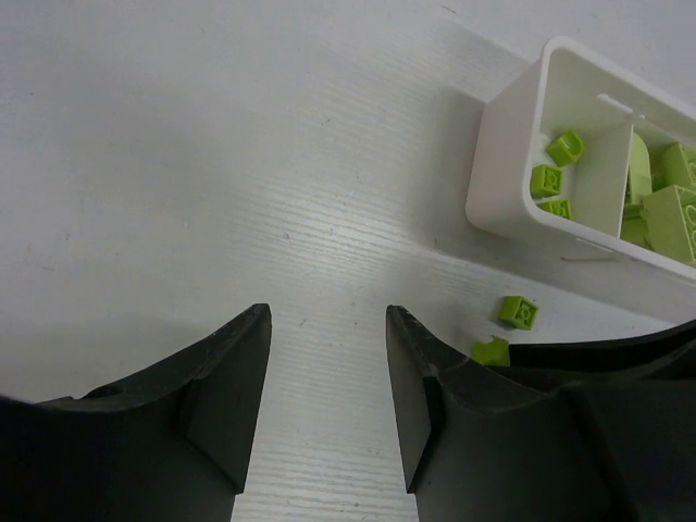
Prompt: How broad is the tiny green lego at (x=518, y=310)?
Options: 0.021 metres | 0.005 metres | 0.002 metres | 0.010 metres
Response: 0.021 metres

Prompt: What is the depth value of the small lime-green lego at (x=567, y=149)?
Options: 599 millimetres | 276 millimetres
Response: 276 millimetres

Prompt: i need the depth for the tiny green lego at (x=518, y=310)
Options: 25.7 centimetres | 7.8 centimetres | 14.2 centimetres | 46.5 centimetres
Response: 25.7 centimetres

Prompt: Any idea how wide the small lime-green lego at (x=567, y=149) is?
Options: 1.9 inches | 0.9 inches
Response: 0.9 inches

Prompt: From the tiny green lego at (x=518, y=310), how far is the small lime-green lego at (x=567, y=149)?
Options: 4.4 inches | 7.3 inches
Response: 4.4 inches

